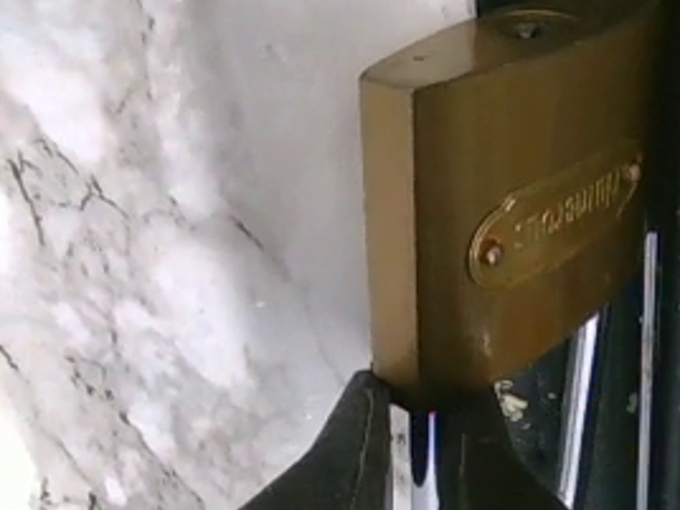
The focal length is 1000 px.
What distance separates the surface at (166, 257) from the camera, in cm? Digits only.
15.0

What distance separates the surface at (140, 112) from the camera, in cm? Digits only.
13.8

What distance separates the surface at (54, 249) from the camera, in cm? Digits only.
15.0

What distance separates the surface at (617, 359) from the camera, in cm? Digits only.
17.3

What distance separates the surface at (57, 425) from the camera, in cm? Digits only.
16.8

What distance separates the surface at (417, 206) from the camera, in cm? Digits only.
12.4

